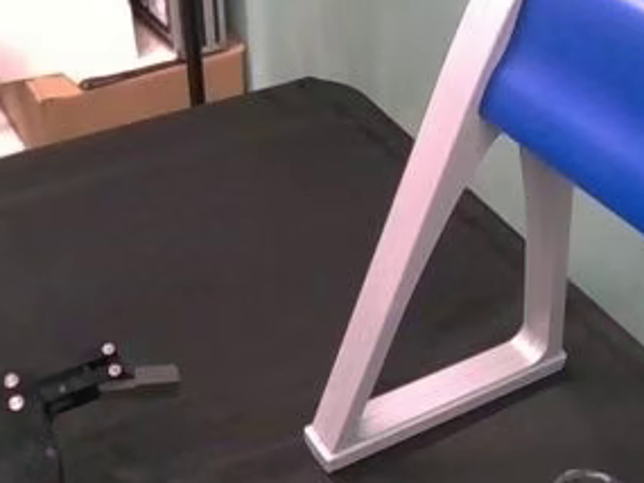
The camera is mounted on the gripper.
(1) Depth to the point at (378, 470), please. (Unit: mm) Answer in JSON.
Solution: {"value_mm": 474}
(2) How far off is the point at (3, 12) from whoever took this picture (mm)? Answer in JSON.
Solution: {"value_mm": 1539}
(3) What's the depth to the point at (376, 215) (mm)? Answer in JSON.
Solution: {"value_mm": 646}
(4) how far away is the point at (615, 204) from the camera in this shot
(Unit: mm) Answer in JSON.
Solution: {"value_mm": 319}
